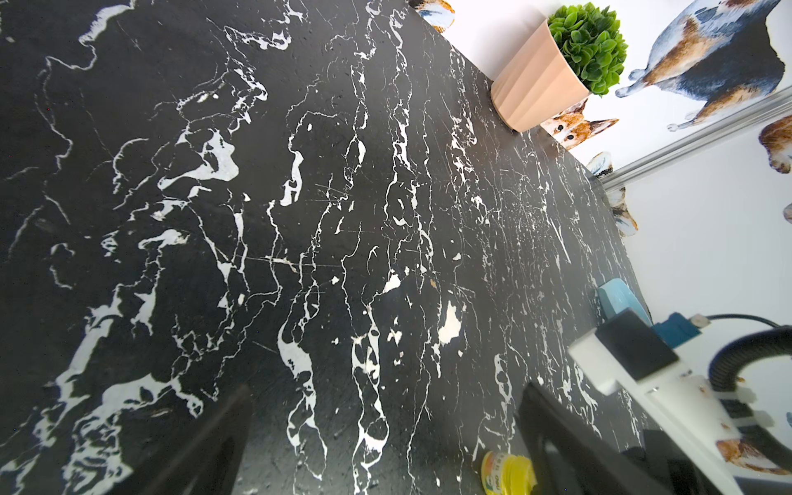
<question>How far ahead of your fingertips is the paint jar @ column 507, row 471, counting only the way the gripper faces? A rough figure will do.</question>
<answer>6 centimetres.</answer>
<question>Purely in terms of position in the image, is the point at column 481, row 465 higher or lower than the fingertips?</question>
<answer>Lower.</answer>
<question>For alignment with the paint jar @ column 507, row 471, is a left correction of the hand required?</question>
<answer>No.</answer>
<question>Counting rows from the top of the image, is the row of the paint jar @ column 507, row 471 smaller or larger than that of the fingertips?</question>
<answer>Larger.</answer>
